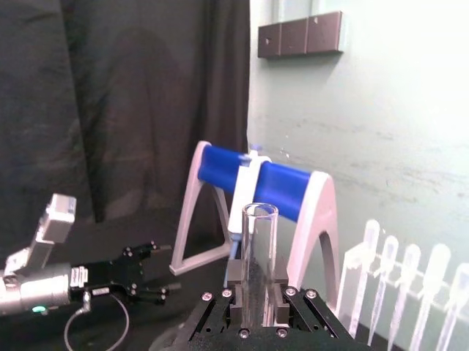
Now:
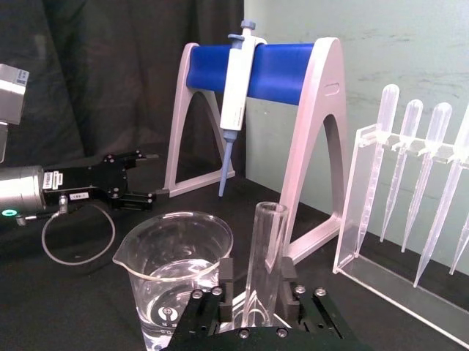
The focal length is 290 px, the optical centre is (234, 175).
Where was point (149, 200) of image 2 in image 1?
[163, 296]
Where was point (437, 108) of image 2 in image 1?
[408, 251]
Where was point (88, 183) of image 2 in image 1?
[109, 279]
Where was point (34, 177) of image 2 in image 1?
[64, 276]
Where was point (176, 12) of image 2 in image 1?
[188, 95]
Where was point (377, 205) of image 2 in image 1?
[369, 280]
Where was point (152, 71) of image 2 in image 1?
[163, 145]
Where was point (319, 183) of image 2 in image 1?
[315, 253]
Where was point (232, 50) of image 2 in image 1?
[241, 167]
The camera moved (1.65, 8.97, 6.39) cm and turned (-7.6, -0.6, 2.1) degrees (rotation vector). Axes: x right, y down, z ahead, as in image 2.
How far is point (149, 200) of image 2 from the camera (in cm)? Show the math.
In image 1: (163, 296)
Lens distortion: small
Corrected for the turn = (163, 296) rotated by (7.6, 0.6, -2.1) degrees = (173, 255)
Parallax in y = 255 - 200 = 55 px
Pixels from centre = 255 - 175 = 80 px
Depth = (focal length · move down - pixels from centre · move ahead) / parallax = (290 · 8.97 - 80 · 6.39) / 55 = (2601.3 - 511.2) / 55 = 2090.1 / 55 = 38.0 cm
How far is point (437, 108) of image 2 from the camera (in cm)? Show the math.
In image 1: (408, 251)
Lens distortion: small
Corrected for the turn = (408, 251) rotated by (7.6, 0.6, -2.1) degrees = (410, 205)
Parallax in y = 205 - 108 = 97 px
Pixels from centre = 205 - 175 = 30 px
Depth = (focal length · move down - pixels from centre · move ahead) / parallax = (290 · 8.97 - 30 · 6.39) / 97 = (2601.3 - 191.7) / 97 = 2409.6 / 97 = 24.8 cm
